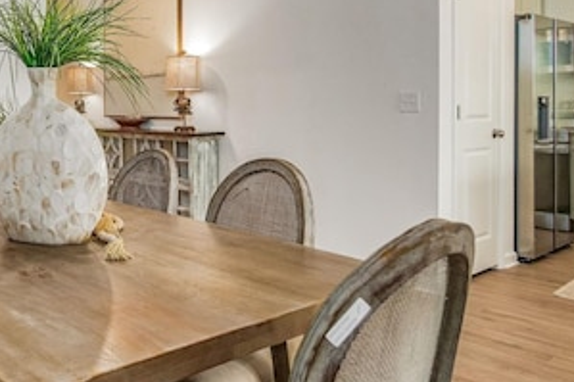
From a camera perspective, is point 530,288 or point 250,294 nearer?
point 250,294

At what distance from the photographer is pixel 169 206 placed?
7.16 feet

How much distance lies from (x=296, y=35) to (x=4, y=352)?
3824 mm

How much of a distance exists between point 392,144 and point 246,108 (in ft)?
4.35

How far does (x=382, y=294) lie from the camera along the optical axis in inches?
30.0

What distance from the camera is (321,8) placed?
425cm

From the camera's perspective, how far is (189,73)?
4.93 m

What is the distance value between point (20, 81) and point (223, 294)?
306 cm

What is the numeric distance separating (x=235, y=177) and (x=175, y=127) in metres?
3.41

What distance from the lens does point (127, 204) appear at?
237cm

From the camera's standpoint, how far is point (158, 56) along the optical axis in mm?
5447

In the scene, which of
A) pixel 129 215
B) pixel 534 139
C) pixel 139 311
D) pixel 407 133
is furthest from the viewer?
pixel 534 139

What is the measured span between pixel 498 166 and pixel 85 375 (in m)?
4.08

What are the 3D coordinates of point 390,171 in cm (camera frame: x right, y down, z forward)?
(64, -14, 405)

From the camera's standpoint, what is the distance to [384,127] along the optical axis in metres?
4.04

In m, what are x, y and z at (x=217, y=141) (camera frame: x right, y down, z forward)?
(-0.60, -0.43, 5.04)

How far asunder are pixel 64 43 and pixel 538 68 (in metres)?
3.96

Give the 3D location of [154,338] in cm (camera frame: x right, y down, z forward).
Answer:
(-22, 24, 99)

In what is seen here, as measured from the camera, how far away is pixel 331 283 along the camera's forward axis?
4.47ft

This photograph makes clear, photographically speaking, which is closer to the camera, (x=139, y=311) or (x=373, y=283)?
(x=373, y=283)

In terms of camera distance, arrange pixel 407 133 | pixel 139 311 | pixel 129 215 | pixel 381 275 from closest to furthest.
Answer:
pixel 381 275 → pixel 139 311 → pixel 129 215 → pixel 407 133

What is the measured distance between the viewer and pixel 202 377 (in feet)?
4.96

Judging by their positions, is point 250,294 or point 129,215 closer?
point 250,294
